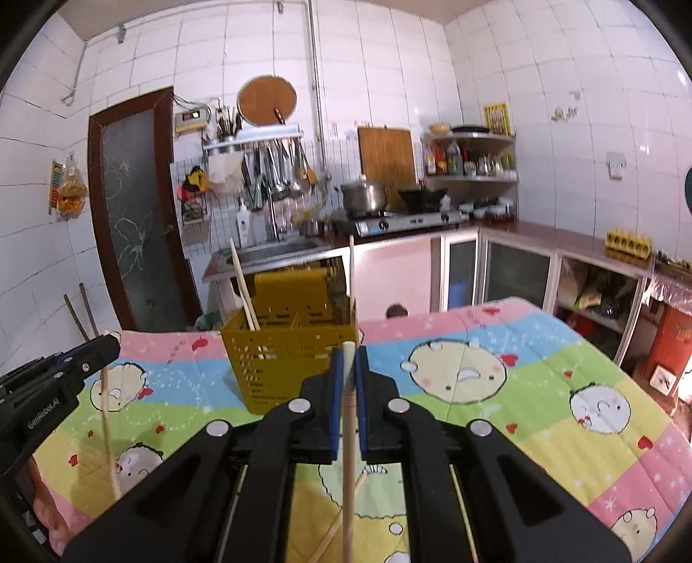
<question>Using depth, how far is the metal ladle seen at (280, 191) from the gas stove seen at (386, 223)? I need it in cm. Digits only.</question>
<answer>63.4</answer>
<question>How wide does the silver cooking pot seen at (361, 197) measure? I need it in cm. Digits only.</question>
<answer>23.2</answer>
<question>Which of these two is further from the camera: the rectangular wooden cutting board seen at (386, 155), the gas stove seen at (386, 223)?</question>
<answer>rectangular wooden cutting board</answer>
